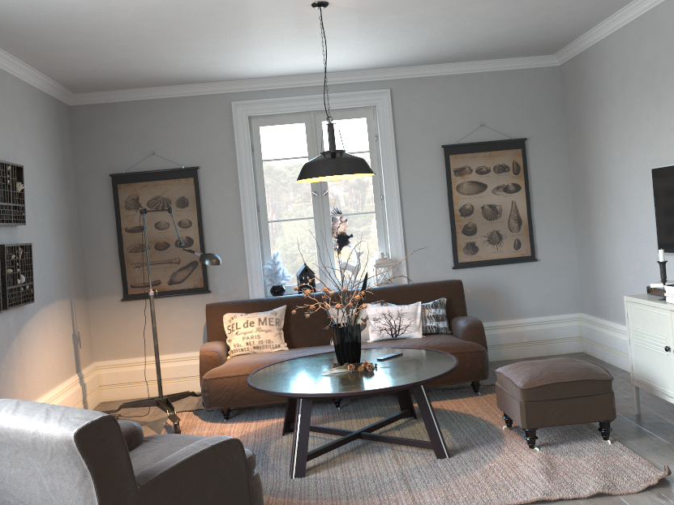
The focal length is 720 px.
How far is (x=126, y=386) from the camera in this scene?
253 inches

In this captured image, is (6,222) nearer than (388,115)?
Yes

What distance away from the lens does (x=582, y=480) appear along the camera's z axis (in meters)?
3.57

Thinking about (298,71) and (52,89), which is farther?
(298,71)

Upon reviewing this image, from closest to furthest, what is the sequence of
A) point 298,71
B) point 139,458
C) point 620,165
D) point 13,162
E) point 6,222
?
point 139,458 → point 6,222 → point 13,162 → point 620,165 → point 298,71

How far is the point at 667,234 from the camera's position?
16.1ft

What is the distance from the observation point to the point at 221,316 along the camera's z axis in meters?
5.88

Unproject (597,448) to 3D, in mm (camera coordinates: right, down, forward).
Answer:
(1431, 1078, 3991)

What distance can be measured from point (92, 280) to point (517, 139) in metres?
4.04

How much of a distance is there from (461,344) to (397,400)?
2.13 feet

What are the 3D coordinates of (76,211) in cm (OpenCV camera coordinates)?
(-229, -36, 632)

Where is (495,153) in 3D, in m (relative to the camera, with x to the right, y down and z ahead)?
(1.44, -0.90, 6.54)

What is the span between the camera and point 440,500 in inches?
138

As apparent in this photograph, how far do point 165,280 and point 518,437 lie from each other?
346 centimetres

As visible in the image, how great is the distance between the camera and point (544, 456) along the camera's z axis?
392 centimetres

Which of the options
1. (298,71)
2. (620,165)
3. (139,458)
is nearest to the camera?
(139,458)

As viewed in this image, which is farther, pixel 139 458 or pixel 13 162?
pixel 13 162

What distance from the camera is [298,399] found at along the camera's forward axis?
4.08 m

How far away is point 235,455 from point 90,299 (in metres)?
3.90

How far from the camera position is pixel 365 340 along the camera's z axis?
5.73 m

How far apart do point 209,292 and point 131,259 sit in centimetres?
75

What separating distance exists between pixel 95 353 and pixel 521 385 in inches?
157

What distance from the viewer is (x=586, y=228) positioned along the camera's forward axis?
637cm
